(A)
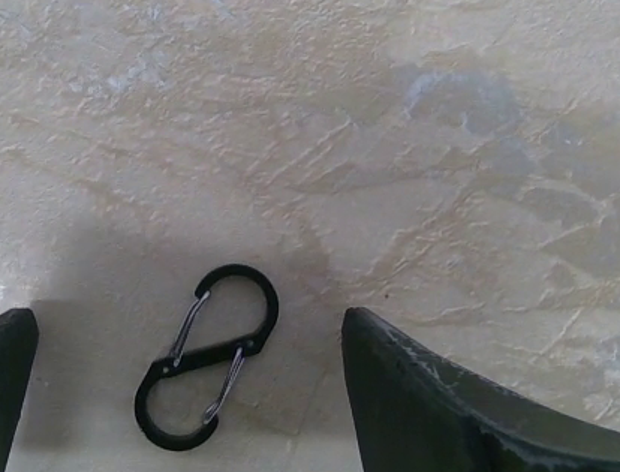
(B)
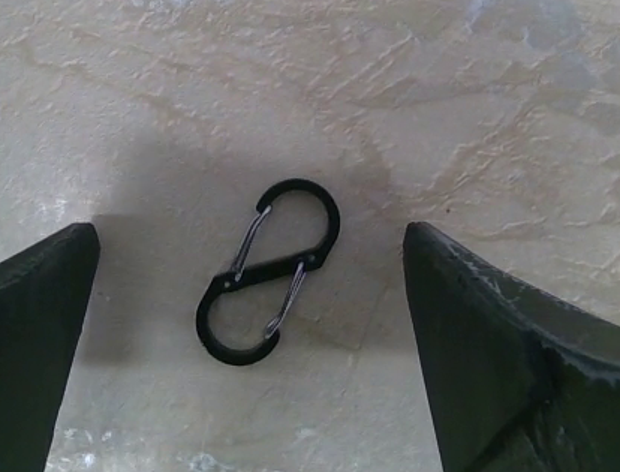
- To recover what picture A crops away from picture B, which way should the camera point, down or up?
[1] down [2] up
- [1]
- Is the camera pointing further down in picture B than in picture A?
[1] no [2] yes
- [2]
